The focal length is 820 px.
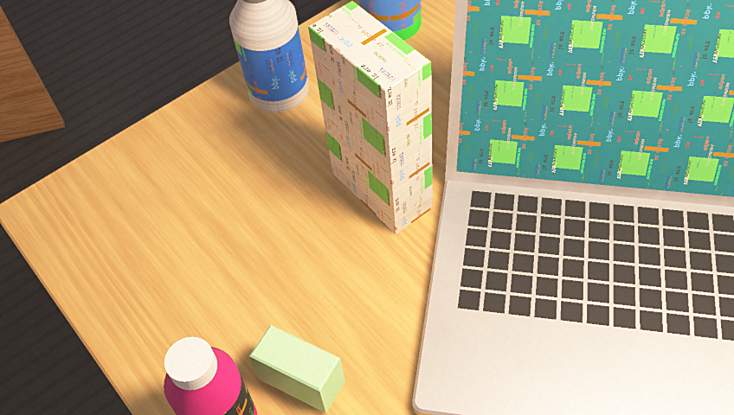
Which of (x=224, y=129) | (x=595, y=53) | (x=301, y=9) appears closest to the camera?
(x=595, y=53)

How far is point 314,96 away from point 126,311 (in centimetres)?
26.5

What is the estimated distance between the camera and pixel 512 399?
572mm

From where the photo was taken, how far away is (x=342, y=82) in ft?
1.922

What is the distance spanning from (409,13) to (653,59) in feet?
0.857

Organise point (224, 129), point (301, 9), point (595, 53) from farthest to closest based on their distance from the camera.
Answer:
point (301, 9) → point (224, 129) → point (595, 53)

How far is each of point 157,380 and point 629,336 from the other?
35.0cm

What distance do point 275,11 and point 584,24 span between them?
25.4cm

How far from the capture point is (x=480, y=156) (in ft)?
2.202

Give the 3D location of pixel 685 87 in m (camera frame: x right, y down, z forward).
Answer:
(0.238, -0.089, 0.610)

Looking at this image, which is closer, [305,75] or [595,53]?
[595,53]

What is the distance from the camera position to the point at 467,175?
68.3 centimetres

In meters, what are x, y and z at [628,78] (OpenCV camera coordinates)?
(0.196, -0.097, 0.614)

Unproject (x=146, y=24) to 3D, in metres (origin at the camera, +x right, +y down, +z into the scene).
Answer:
(-0.495, -0.411, 1.839)

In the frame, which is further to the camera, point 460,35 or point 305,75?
point 305,75

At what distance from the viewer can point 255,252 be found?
2.211 feet

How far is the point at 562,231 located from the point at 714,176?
0.411 feet

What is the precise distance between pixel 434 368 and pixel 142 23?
4.818 feet

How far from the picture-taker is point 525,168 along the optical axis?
0.669 m

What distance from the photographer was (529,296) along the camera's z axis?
2.032 feet

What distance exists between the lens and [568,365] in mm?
584

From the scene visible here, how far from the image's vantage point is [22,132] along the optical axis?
165.0 cm
